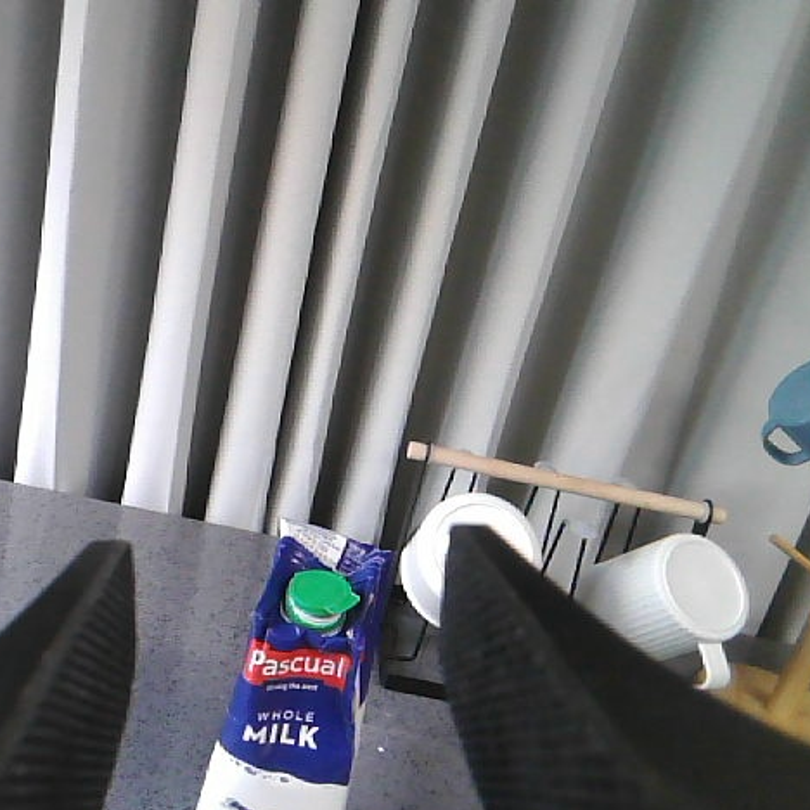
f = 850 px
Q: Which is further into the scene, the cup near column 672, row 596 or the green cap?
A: the cup
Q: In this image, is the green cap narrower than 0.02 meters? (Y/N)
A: N
